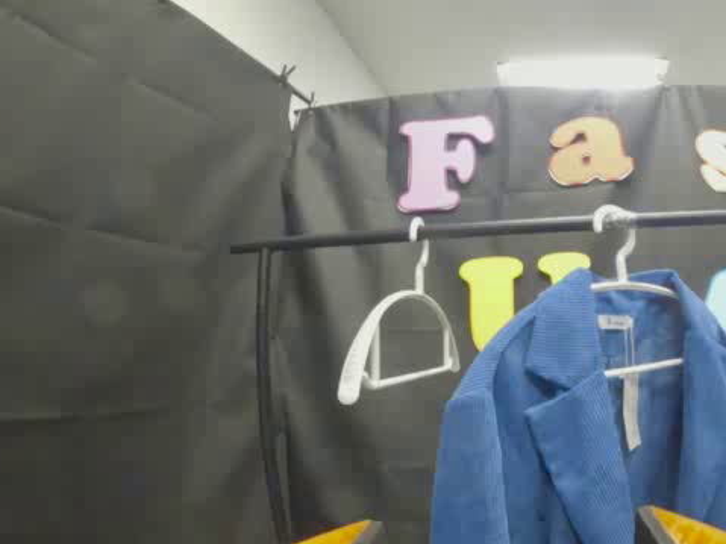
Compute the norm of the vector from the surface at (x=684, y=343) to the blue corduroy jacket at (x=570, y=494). 25.6 cm
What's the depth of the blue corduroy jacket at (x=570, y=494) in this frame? 34.8 cm
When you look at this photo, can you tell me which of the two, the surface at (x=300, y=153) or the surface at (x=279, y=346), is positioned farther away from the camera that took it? The surface at (x=300, y=153)
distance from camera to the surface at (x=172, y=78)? 110.3 cm
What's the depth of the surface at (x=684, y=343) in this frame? 45.7 cm
